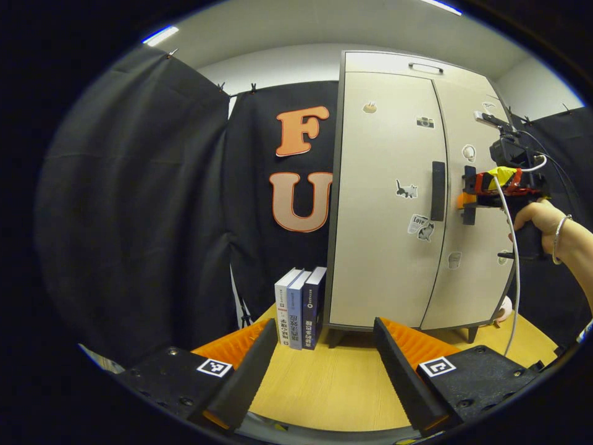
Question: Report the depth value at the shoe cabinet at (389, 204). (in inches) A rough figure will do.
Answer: 16

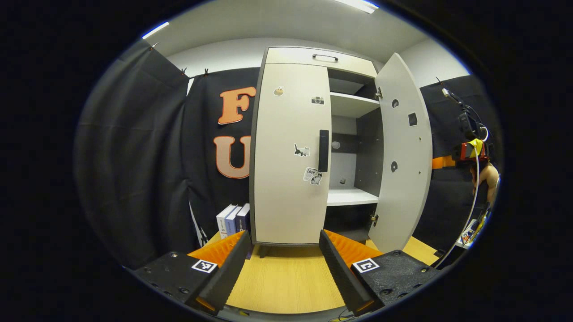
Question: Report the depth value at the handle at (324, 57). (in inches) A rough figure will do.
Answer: 17

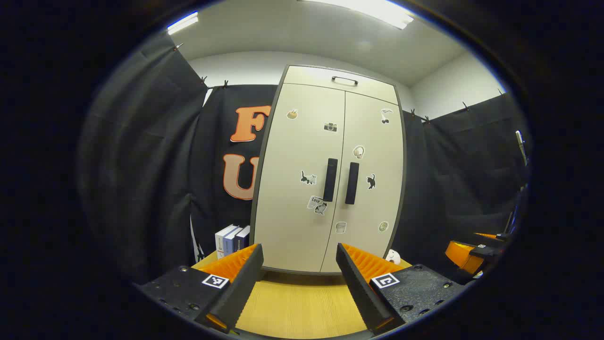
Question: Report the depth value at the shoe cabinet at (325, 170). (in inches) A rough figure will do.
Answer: 19

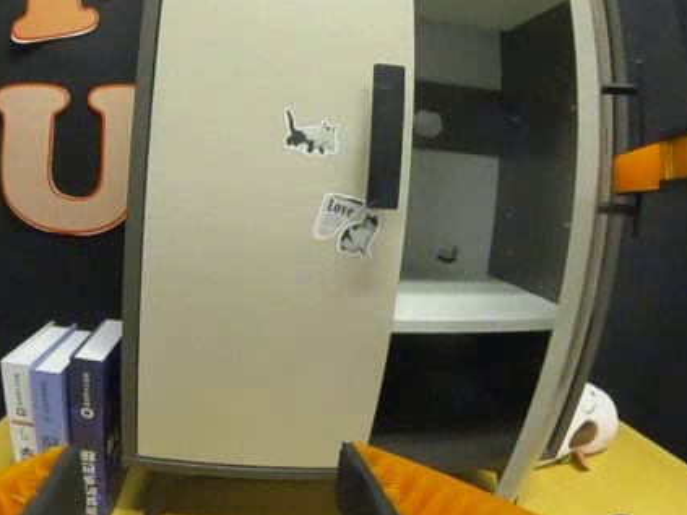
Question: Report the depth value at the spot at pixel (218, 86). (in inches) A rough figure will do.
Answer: 17

